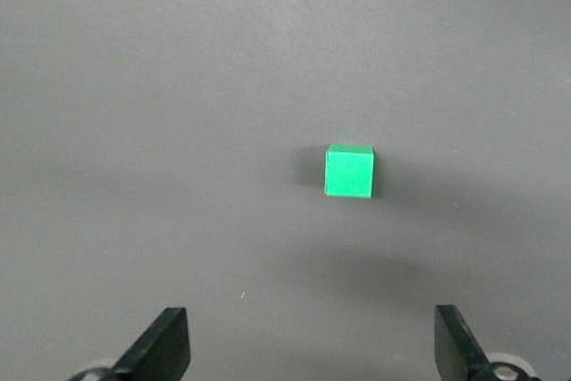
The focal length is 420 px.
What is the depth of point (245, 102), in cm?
35.1
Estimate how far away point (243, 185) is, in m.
0.367
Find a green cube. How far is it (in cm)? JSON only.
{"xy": [349, 172], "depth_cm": 32.7}
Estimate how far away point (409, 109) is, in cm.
34.7
